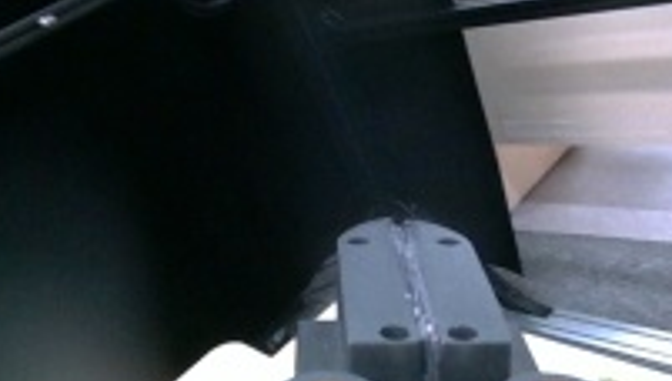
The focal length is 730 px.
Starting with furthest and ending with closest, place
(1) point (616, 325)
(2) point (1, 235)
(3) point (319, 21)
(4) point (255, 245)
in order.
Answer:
(4) point (255, 245) → (3) point (319, 21) → (1) point (616, 325) → (2) point (1, 235)

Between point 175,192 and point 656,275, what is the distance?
3.569ft

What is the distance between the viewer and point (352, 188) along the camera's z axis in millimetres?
1877

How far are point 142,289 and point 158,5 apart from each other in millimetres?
601

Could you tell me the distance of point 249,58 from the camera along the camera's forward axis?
169.3 cm

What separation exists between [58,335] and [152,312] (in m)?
0.206

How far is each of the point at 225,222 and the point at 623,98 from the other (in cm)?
93.9

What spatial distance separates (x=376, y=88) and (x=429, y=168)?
0.218 meters

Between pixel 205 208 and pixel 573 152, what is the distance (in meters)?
1.216

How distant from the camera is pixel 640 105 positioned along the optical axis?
1.614m

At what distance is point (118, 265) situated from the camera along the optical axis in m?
1.508

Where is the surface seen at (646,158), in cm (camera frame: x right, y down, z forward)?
(87.5, -8.8, 205.1)

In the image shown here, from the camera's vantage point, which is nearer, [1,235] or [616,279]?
[1,235]

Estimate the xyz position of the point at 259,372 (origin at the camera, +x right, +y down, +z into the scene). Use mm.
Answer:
(-70, 166, 652)

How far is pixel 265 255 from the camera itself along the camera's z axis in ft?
5.751

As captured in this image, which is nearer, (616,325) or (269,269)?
(616,325)

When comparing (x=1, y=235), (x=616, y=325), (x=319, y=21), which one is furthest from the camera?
(x=319, y=21)

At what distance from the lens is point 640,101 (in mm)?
1611

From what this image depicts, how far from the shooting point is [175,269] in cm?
159.9

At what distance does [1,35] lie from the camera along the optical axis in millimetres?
1308

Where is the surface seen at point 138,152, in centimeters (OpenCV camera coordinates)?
(-41.1, -7.9, 152.3)

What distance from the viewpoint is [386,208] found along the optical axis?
1.790m

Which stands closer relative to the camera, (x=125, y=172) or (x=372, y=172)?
(x=125, y=172)
